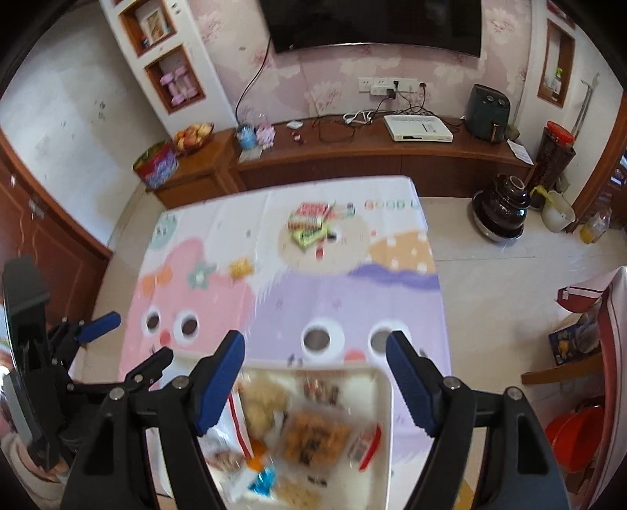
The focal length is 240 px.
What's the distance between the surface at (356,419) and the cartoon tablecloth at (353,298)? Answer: My estimate is 18.9 cm.
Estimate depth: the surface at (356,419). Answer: 24.3 cm or so.
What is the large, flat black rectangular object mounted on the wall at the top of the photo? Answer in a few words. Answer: A television
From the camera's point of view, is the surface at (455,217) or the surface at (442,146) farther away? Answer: The surface at (455,217) lies farther out.
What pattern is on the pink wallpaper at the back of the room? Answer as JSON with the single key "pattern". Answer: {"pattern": "floral"}
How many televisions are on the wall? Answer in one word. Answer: One
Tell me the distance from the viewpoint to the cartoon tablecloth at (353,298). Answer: It's roughly 37.8 cm from the lens.
